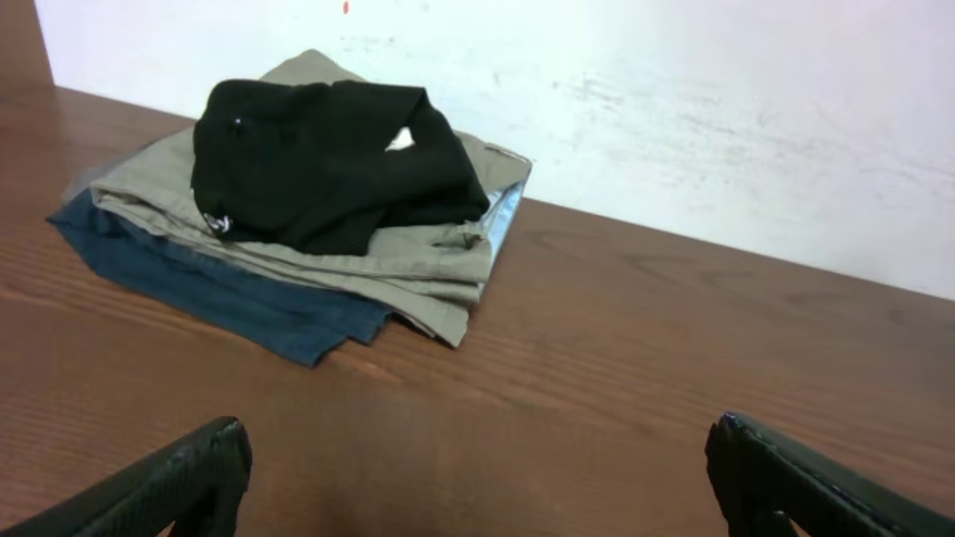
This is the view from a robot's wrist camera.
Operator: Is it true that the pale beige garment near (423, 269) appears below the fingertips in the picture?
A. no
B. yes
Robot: A.
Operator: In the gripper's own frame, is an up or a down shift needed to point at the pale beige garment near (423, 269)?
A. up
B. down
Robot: B.
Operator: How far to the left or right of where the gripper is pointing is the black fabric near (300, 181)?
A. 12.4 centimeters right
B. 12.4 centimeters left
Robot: B.
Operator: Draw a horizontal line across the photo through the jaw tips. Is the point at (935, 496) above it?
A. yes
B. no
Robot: B.
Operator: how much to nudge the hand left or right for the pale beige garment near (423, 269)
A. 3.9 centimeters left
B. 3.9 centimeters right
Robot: A.
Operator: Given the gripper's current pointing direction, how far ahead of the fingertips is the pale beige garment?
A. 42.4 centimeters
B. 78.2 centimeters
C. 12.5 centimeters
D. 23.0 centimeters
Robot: D.
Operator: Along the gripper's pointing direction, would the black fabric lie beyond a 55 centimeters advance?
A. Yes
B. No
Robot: B.
